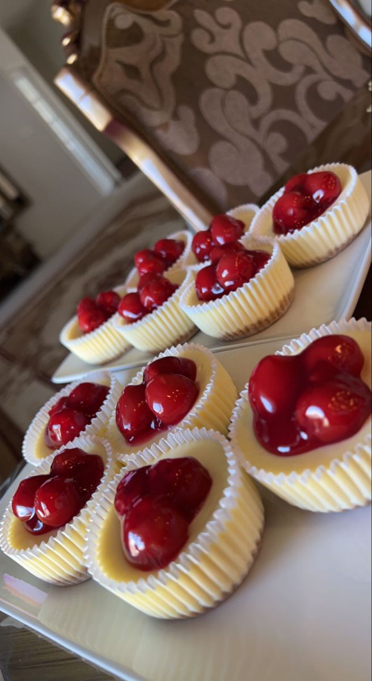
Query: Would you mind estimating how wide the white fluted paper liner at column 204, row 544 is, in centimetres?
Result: approx. 6.2 centimetres
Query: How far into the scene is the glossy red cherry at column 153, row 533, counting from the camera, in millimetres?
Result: approx. 261 millimetres
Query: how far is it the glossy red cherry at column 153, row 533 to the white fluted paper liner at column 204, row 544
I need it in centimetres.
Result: approx. 1.8 centimetres
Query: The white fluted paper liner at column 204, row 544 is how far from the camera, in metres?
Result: approx. 0.262 metres
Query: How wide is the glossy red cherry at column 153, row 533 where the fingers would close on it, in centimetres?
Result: approx. 2.3 centimetres
